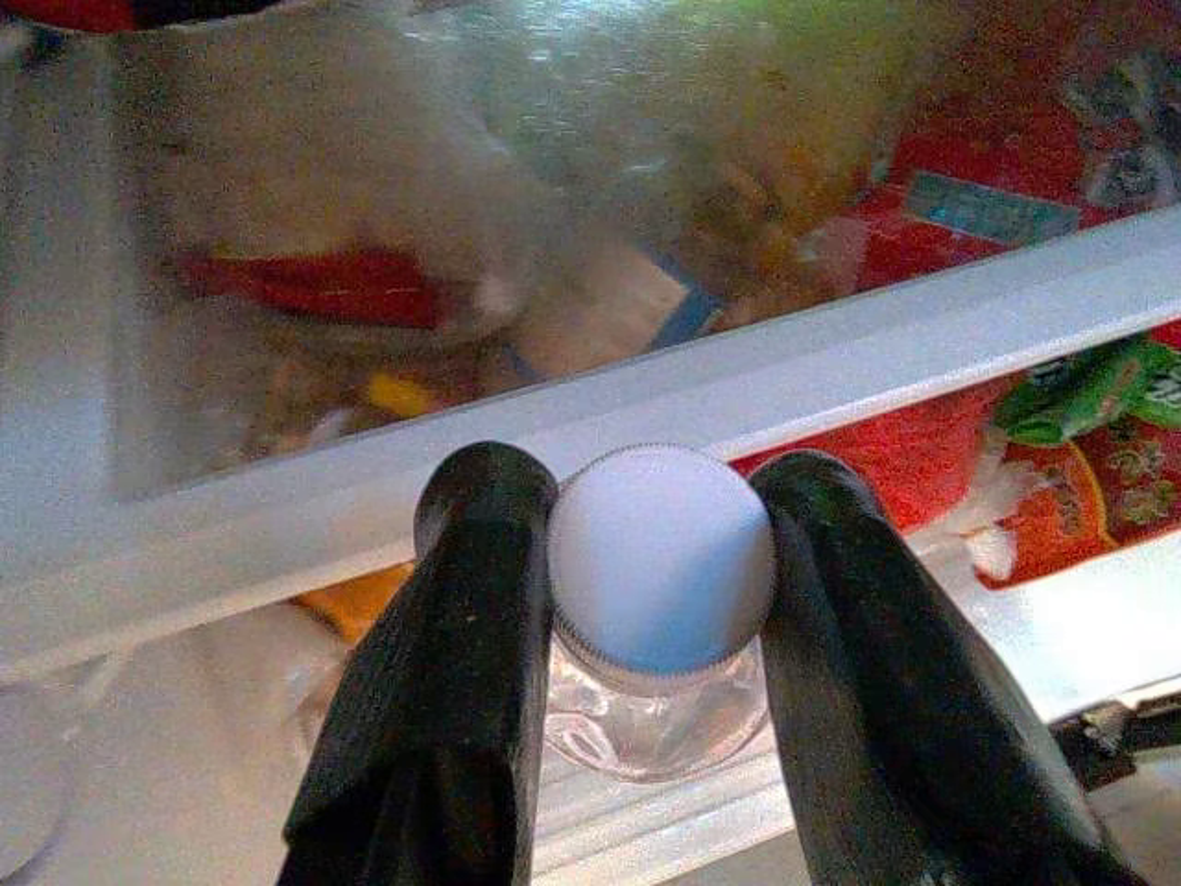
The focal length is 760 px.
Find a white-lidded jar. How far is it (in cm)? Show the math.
Position in the image: (661, 552)
Edge pixels: (555, 612), (764, 614)
Size in pixels = √((764 − 555)² + (614 − 612)²) = 209 px
Physical size ≈ 2.3 cm
Distance = focal length × physical size ÷ size in pixels = 760 × 2.3 ÷ 209 = 8.4 cm
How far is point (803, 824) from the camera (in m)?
0.078
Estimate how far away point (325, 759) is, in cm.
6.1
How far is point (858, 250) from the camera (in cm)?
33.5
